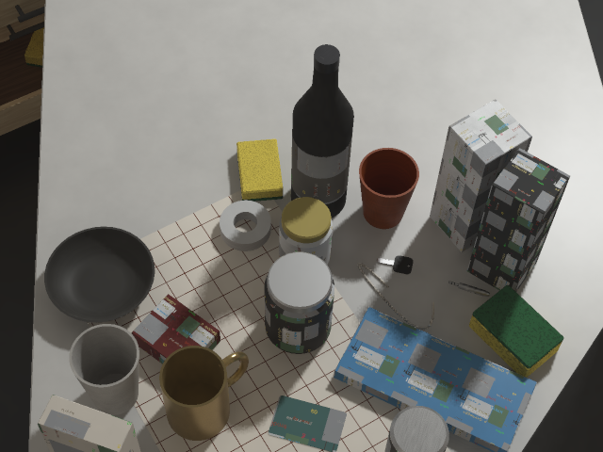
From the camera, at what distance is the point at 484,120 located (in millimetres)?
1399

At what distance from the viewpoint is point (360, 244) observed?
1544 mm

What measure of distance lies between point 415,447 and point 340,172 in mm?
386

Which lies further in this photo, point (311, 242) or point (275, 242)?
point (275, 242)

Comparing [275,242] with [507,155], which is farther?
[275,242]

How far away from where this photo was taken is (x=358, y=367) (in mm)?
1427

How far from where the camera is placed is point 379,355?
1.436 metres

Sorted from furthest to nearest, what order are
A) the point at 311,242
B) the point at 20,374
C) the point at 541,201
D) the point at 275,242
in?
the point at 20,374
the point at 275,242
the point at 311,242
the point at 541,201

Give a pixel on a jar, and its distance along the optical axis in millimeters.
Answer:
[305, 228], 1440 millimeters

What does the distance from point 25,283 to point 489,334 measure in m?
1.057

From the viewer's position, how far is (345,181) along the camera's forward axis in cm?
151.5

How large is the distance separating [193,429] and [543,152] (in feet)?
2.102

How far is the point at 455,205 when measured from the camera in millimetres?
1486

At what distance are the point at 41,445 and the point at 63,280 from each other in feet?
0.729

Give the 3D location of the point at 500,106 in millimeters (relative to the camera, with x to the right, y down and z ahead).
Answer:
(244, -146, 1410)

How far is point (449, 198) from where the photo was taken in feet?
4.885

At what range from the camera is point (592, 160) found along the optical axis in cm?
162.4

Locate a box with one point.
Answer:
(435, 379)

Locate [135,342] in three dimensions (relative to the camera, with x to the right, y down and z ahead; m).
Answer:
(-0.193, 0.135, 1.339)
